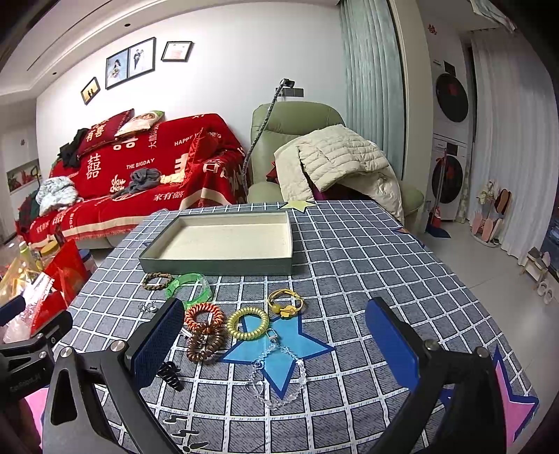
The camera's distance to the spot at pixel (263,368) comes out to 208 mm.
The photo places the spot at pixel (349,306) at a depth of 285 mm.
The camera is separated from the spot at pixel (109,168) by 1528 mm.
The spot at pixel (436,272) has a depth from the camera of 325 mm.
